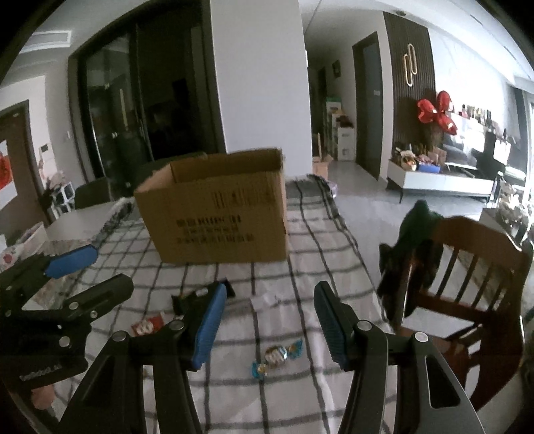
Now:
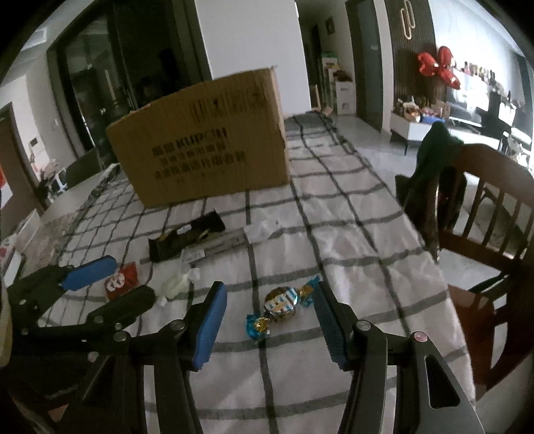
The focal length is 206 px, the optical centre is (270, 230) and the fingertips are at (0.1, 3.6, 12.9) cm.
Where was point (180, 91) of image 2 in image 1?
[205, 180]
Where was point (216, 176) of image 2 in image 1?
[228, 248]
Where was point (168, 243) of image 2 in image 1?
[188, 302]
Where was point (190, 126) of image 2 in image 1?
[211, 209]
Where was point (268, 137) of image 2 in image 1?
[273, 226]
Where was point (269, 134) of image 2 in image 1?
[274, 224]
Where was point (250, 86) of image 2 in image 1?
[263, 186]
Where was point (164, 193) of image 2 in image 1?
[182, 254]
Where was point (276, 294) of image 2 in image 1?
[272, 350]
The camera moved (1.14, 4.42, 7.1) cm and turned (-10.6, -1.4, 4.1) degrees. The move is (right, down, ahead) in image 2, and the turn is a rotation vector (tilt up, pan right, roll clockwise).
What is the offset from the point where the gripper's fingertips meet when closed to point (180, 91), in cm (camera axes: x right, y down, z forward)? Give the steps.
In image 1: (205, 180)
Lens distortion: too large to triangulate
Estimated depth ≈ 16.7 cm
Right of the camera ≈ -9.6 cm
Down from the camera ≈ -14.7 cm
Offset = (right, down, depth) - fingertips = (-9.6, -14.7, 16.7) - (0.1, 3.6, 12.9) = (-9.7, -18.3, 3.8) cm
Between the fingers? no
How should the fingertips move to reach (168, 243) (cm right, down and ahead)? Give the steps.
In image 1: (188, 302)
Lens distortion: large, but it has little effect on this depth
Corrected for the turn = (188, 302) rotated by (10.6, 1.4, -4.1) degrees = (201, 266)
Parallax in x = 201 - 168 = 33 px
Pixels from centre = 201 - 270 = -69 px
Depth = (focal length * move right - pixels from centre * move ahead) / parallax = (206 * 1.14 - (-69) * 7.1) / 33 = (234.84 - (-489.9)) / 33 = 724.74 / 33 = 22.0 cm
Right of the camera ≈ -11.9 cm
Down from the camera ≈ 1.6 cm
Offset = (right, down, depth) - fingertips = (-11.9, 1.6, 22.0) - (0.1, 3.6, 12.9) = (-12.0, -2.0, 9.1) cm
Between the fingers? no
